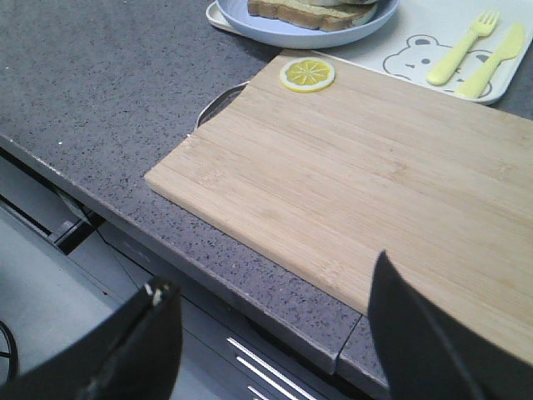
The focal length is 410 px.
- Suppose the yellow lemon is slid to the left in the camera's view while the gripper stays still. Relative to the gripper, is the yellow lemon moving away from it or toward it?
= toward it
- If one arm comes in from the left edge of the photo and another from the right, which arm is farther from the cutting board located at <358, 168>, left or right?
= left
